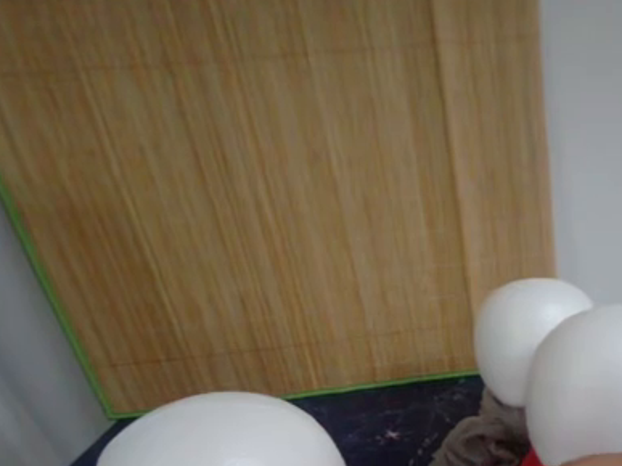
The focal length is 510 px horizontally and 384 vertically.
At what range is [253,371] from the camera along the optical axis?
92.6cm

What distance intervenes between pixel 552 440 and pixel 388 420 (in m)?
0.41

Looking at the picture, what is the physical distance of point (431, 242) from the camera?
891 millimetres

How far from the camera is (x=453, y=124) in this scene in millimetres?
895

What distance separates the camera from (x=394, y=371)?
35.61 inches

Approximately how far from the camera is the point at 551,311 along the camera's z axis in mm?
578

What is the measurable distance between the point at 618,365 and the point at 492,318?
0.24 m

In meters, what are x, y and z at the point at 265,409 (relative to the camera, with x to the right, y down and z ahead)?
(-0.035, 0.149, 0.326)

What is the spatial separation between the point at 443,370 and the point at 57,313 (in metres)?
0.67

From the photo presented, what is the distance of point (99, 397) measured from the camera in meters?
0.98

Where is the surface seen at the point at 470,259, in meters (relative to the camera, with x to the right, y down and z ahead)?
(0.271, 0.045, 0.888)

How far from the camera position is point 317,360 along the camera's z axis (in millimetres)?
913

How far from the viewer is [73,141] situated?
3.102 feet

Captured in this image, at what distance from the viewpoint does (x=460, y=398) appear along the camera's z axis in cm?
78.0

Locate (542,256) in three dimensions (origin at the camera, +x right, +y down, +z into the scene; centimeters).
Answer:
(40.5, 3.6, 88.8)
